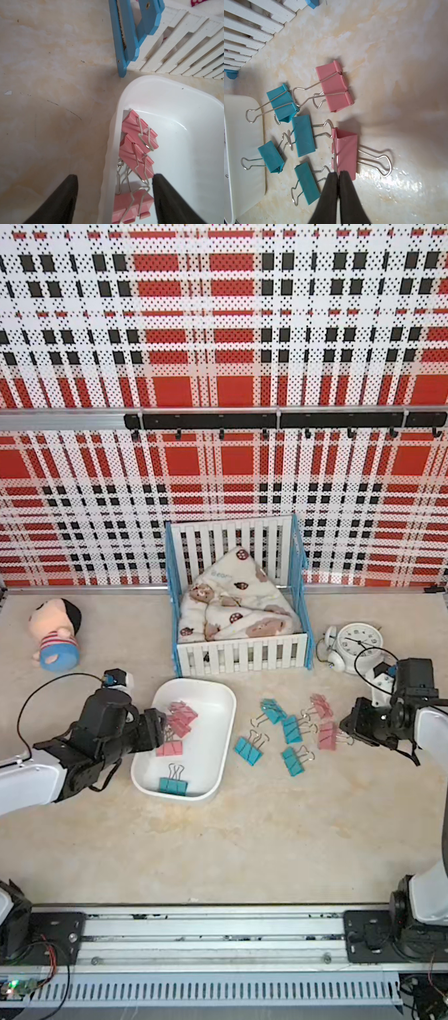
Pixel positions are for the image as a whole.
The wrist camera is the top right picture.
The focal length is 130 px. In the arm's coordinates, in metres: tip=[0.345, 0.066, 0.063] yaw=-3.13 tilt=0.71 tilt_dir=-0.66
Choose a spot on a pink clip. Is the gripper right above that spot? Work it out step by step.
Pink clip: at (346, 153)
Where the gripper would land: (364, 157)
Offset right in the picture ≈ -0.014 m
Offset up in the picture ≈ 0.006 m
Picture right, in the arm's axes = (cos(yaw), sin(yaw)) = (cos(-3.13), sin(-3.13)) = (-1.000, -0.012)
Picture up, in the arm's axes = (-sin(yaw), cos(yaw)) = (0.012, -1.000)
Move = offset right × picture right + offset up × picture up = -0.014 × (-1.000, -0.012) + 0.006 × (0.012, -1.000) = (0.014, -0.006) m
Goal = tip + move = (0.345, 0.066) + (0.014, -0.006) = (0.359, 0.060) m
Distance to move = √(0.014² + (-0.006)²) = 0.015 m
Lined up (within 0.02 m)? 0.015 < 0.02, so yes
